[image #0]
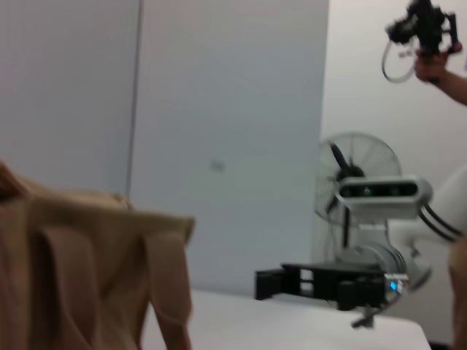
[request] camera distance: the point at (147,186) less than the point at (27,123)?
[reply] No.
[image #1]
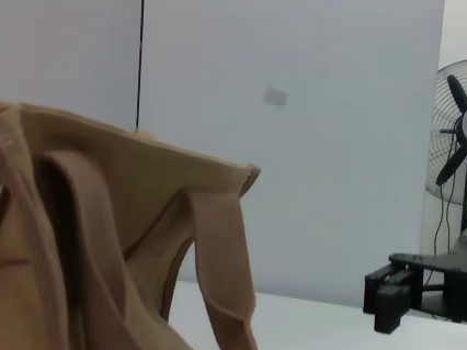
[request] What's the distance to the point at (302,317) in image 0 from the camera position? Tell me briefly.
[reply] Its depth is about 771 millimeters.
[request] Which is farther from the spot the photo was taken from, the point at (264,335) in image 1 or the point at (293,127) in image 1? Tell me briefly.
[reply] I'd go with the point at (293,127) in image 1.
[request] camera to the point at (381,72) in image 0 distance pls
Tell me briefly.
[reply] About 2005 millimeters.
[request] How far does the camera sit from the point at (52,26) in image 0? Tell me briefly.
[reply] That's 761 millimeters.
